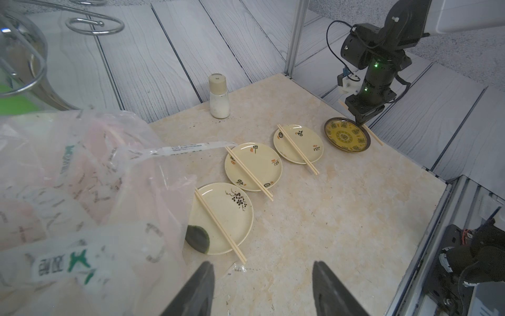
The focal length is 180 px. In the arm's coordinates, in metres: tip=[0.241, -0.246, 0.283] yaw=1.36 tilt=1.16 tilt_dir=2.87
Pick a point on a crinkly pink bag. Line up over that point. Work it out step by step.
Crinkly pink bag: at (81, 169)
Going straight down, the gripper lands at: (241, 305)
Gap right in the image ≈ -0.149 m
Gap up in the image ≈ 0.074 m
Image right, in the arm's axes = (cos(yaw), sin(yaw)) = (cos(1.36), sin(1.36)) = (0.209, 0.978)
Image up, in the arm's axes = (-sin(yaw), cos(yaw)) = (-0.978, 0.209)
Move = gap right × image right + gap up × image up = -0.149 × (0.209, 0.978) + 0.074 × (-0.978, 0.209) = (-0.104, -0.130) m
Goal = tip + move = (0.241, -0.246) + (-0.104, -0.130) = (0.137, -0.376) m
Distance to move = √((-0.104)² + (-0.130)²) = 0.166 m
Already lined up (within 0.02 m)? 0.166 ≥ 0.02, so no
